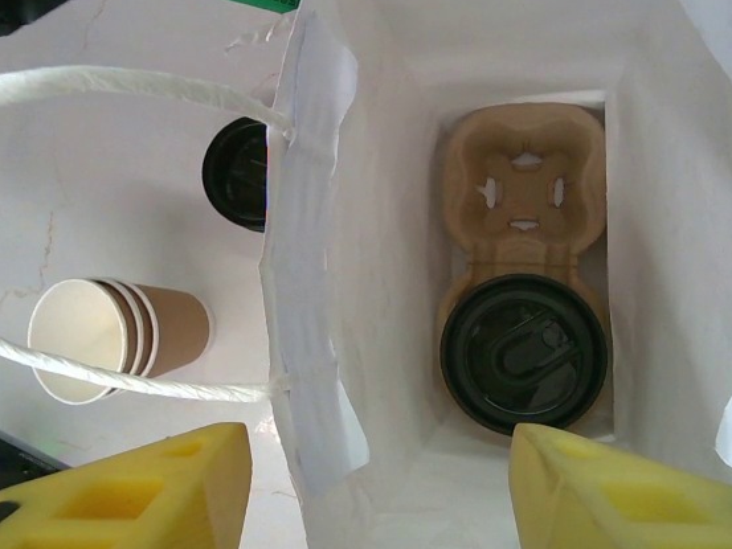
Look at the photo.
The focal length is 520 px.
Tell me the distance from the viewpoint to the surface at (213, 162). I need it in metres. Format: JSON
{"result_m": 0.404}
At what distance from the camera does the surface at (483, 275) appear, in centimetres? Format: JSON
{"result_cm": 34.7}
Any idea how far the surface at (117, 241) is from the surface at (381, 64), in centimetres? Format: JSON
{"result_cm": 37.0}
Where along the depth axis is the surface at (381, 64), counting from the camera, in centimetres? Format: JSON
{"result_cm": 22.6}
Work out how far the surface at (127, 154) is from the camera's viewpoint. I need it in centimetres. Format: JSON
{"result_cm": 49.6}
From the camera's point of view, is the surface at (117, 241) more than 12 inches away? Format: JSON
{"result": true}
